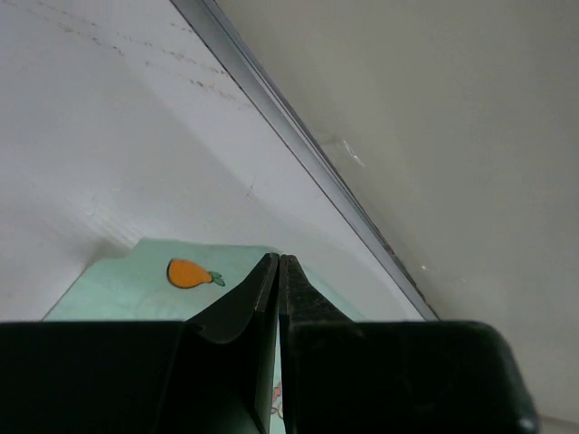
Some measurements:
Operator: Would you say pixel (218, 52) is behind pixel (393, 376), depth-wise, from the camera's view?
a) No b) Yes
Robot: b)
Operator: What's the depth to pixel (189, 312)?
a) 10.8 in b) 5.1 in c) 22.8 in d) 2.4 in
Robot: a)
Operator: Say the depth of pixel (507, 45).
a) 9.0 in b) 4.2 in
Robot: a)
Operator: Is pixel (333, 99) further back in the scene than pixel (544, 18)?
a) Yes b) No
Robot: a)
